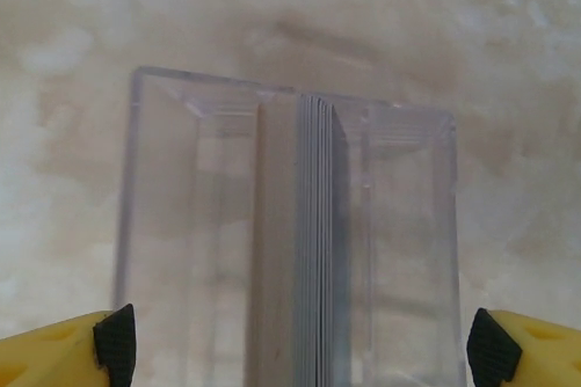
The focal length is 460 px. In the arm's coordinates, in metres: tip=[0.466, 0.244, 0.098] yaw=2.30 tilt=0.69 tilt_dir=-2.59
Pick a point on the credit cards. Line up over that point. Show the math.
Credit cards: at (318, 248)
Where the gripper would land: (268, 303)
Error right in the picture ≈ 0.019 m
Error up in the picture ≈ 0.020 m
Picture right, in the arm's axes = (cos(yaw), sin(yaw)) = (cos(2.30), sin(2.30)) = (-0.666, 0.746)
Picture up, in the arm's axes = (-sin(yaw), cos(yaw)) = (-0.746, -0.666)
Move = error right * picture right + error up * picture up = 0.019 * (-0.666, 0.746) + 0.020 * (-0.746, -0.666) = (-0.028, 0.001) m
New position = tip + move = (0.466, 0.244) + (-0.028, 0.001) = (0.438, 0.245) m
Length of the move = sqrt((-0.028)^2 + 0.001^2) = 0.028 m
Lined up already (within 0.02 m)? 0.028 >= 0.02, so no
